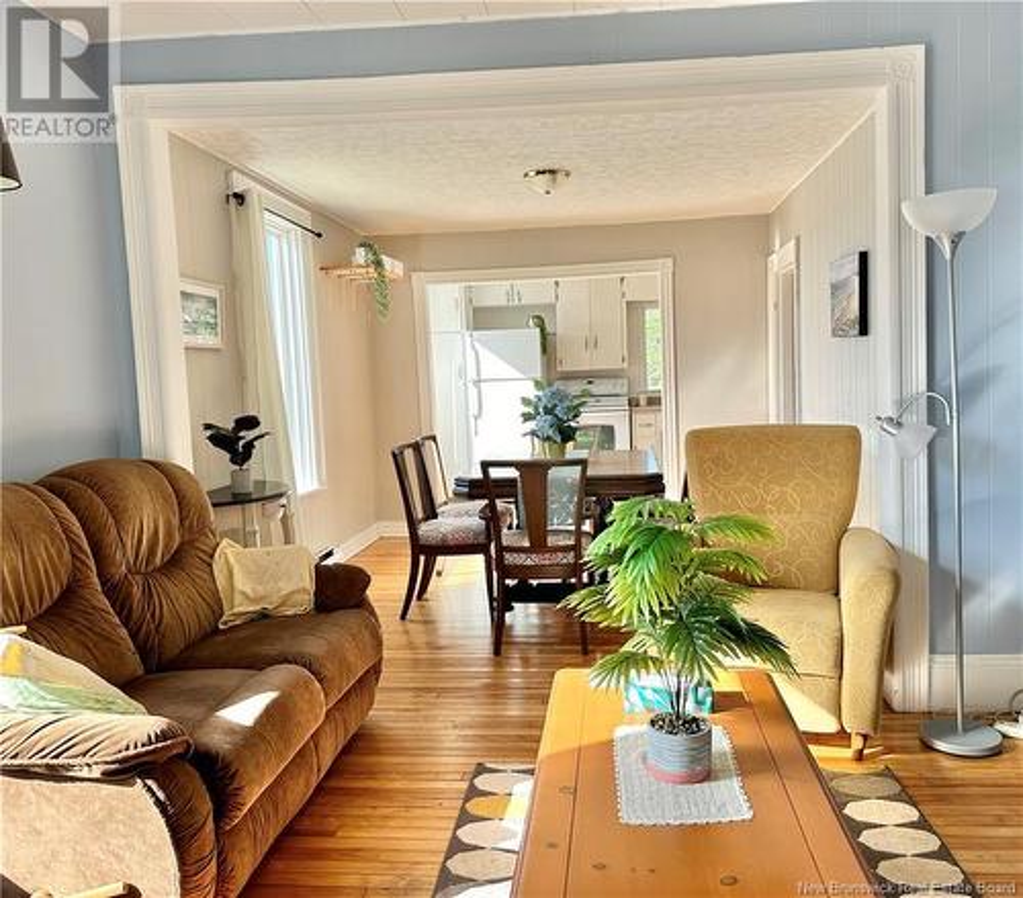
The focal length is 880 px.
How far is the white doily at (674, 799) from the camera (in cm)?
170.9
